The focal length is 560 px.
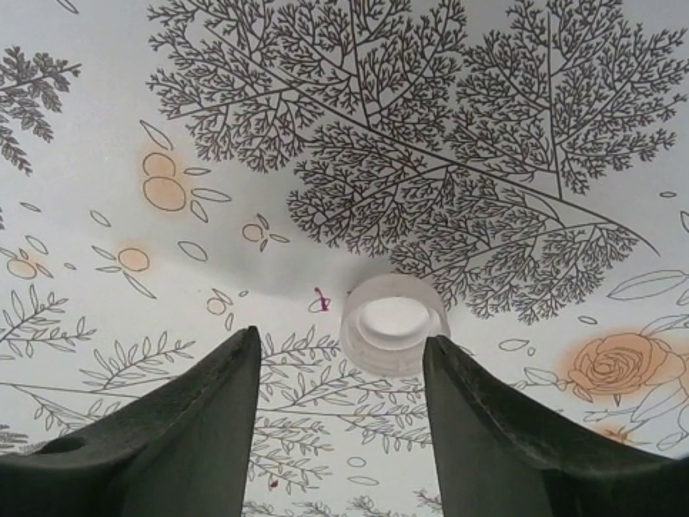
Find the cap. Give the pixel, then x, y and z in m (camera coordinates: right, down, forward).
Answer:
[393,320], at (0.014, 0.018, 0.162)

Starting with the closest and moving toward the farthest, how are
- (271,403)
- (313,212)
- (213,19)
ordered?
(213,19) → (313,212) → (271,403)

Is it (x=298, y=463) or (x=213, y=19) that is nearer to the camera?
(x=213, y=19)

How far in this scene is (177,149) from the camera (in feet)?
0.454

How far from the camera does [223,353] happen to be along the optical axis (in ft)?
0.403

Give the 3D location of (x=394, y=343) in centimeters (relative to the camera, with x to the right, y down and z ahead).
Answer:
(1.5, 2.5, 16.7)

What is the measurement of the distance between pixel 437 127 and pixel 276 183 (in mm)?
42

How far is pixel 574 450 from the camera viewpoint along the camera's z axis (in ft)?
0.231

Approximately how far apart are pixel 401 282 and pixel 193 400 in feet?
0.251

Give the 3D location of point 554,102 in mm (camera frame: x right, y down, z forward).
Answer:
(48, -36, 128)

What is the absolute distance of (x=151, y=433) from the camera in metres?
0.080

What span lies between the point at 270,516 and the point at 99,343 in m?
0.102

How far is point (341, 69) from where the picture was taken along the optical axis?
126 mm

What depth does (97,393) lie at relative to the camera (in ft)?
0.616

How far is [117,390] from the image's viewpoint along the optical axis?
187 mm

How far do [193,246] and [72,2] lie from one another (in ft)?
0.209

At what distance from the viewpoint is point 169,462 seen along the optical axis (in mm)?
73

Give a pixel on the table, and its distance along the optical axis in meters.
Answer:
(574,103), 0.128 meters

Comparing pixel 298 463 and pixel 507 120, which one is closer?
pixel 507 120
